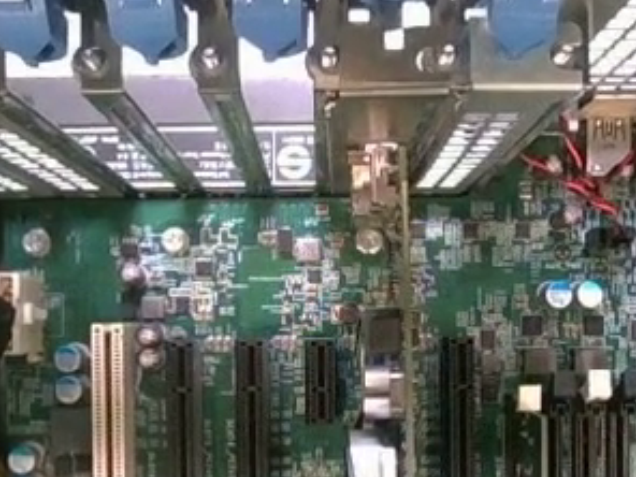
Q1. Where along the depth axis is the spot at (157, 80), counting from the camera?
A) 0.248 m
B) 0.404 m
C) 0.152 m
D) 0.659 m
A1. C

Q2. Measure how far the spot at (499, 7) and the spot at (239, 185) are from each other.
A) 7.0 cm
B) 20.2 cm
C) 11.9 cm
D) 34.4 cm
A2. C

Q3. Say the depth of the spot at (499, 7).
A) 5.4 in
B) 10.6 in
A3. A

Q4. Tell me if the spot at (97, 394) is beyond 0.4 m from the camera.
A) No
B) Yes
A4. A

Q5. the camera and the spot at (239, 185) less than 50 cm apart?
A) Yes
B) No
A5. A

